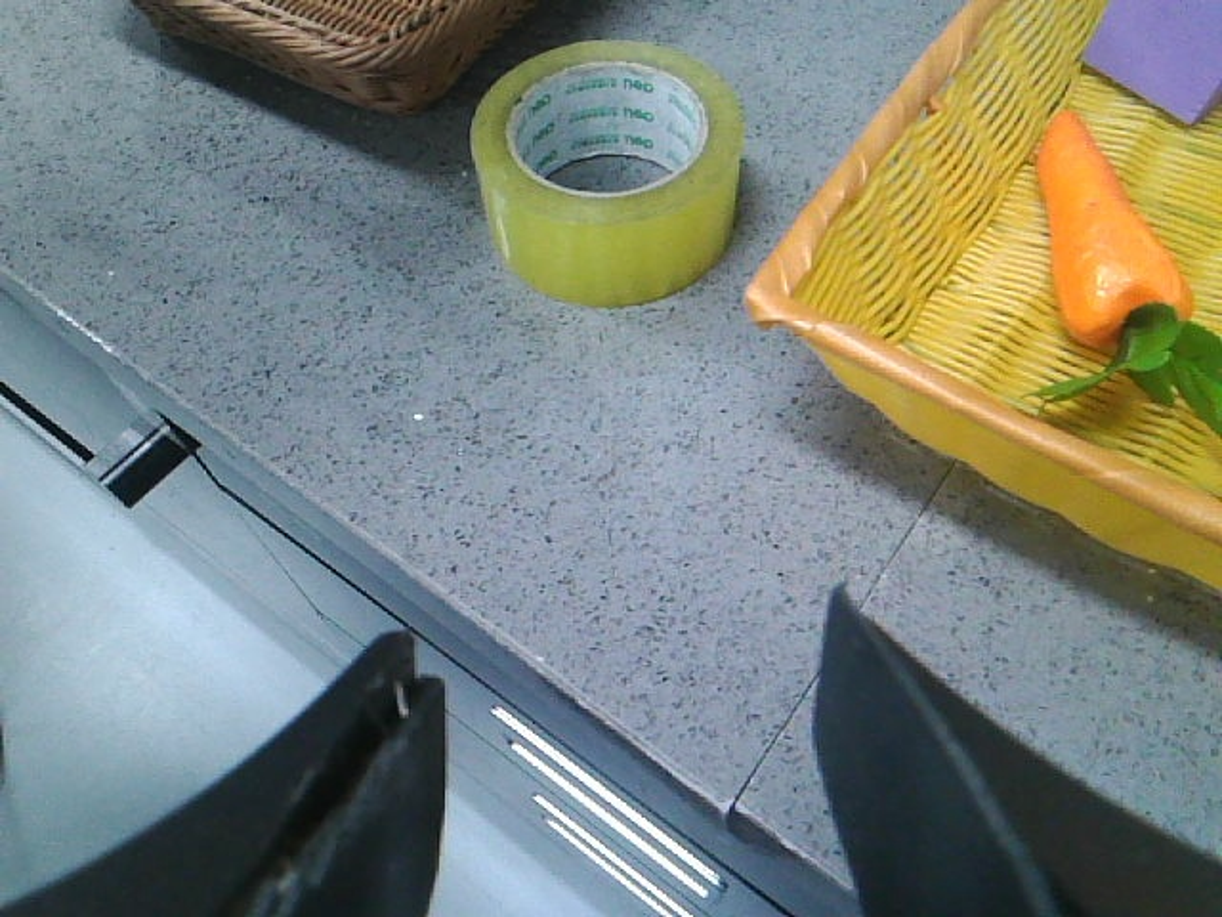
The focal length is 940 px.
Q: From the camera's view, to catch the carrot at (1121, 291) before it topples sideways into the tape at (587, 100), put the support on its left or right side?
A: Left
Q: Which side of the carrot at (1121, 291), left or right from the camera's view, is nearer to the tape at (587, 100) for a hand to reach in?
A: Left
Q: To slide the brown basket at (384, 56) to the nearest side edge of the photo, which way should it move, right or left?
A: Left
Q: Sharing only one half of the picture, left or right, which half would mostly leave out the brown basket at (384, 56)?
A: Right
